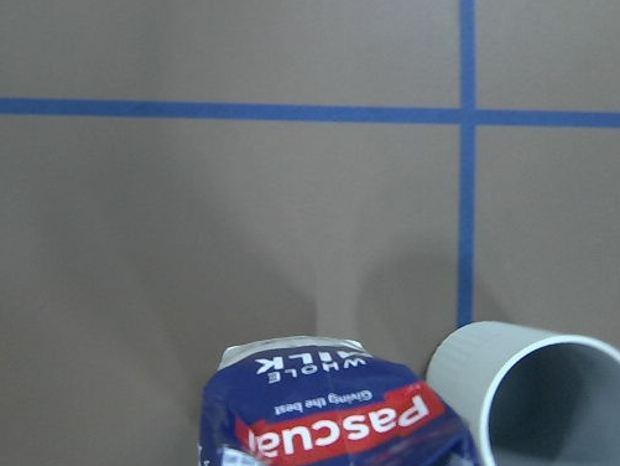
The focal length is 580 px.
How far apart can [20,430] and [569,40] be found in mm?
416

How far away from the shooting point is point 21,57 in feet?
1.124

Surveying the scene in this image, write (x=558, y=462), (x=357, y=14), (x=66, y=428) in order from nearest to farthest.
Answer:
(x=558, y=462), (x=66, y=428), (x=357, y=14)

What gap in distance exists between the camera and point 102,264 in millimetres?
342

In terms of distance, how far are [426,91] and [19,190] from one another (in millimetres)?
256

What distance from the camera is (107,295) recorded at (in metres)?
0.341

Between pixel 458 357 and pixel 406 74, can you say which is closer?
pixel 458 357

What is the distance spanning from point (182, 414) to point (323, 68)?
0.748 ft

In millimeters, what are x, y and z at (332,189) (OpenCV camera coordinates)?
(14, -27, 357)

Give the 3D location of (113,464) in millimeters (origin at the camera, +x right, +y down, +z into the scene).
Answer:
(-118, 138, 337)

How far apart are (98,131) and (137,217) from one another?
0.057m

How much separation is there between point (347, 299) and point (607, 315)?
0.166 m

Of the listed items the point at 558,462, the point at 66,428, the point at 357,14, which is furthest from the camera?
the point at 357,14

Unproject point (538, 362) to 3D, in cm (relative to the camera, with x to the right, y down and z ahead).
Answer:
(13.6, 7.7, 34.7)

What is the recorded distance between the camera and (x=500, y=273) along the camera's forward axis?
36.5cm

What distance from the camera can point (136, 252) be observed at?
34.4 cm

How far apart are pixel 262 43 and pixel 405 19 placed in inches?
3.56

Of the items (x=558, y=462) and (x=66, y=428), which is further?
(x=66, y=428)

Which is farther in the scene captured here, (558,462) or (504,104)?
(504,104)

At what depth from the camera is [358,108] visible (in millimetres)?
360

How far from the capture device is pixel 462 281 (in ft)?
1.189

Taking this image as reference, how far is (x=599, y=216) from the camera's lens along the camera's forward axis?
37.2 cm

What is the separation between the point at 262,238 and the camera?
35.2 centimetres
